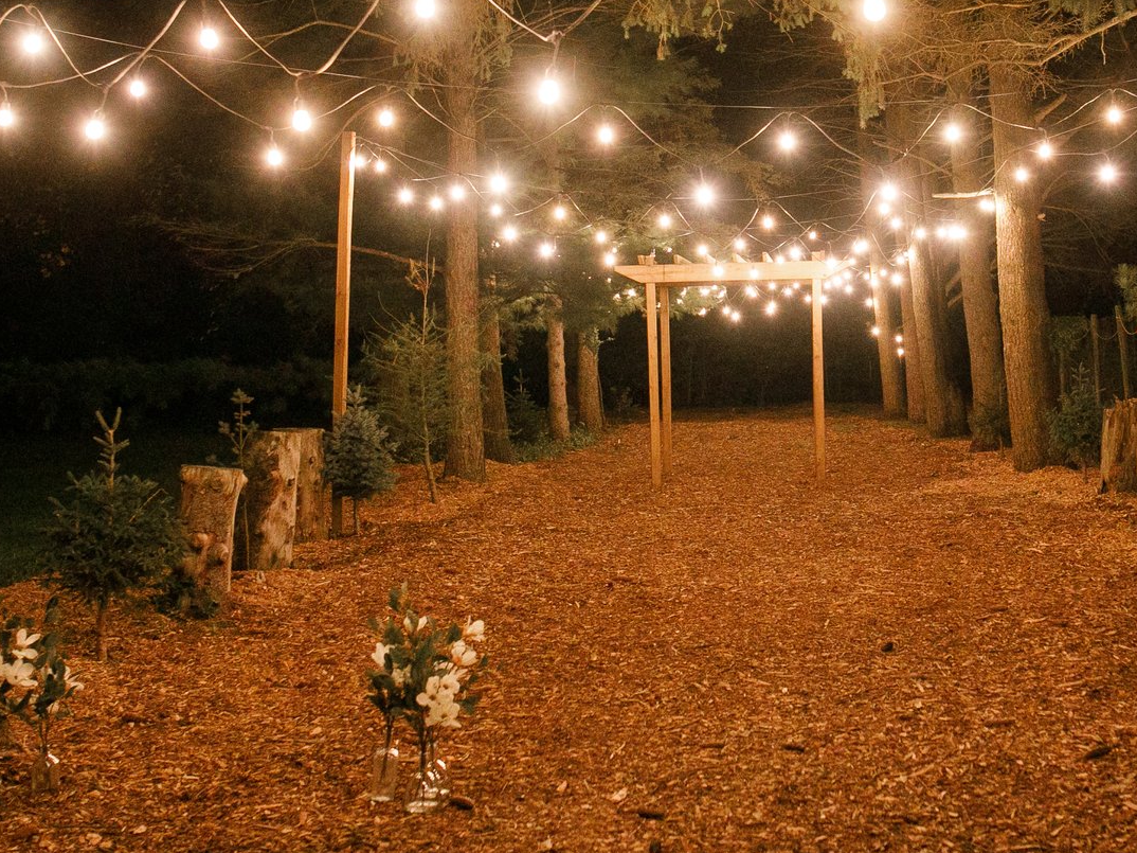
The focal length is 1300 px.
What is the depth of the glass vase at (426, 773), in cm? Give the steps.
Opposite edges: (433, 740), (417, 813)
True size ~ 24.7 cm
Apparent size = sqrt((433 - 417)**2 + (813 - 740)**2) = 75 px
Depth = focal length * true size / apparent size = 1300 * 24.7 / 75 = 428.1 cm
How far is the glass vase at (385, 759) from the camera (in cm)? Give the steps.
Opposite edges: (391, 725), (382, 804)
True size ~ 26.8 cm
Apparent size = sqrt((391 - 382)**2 + (804 - 725)**2) = 80 px
Depth = focal length * true size / apparent size = 1300 * 26.8 / 80 = 435.5 cm
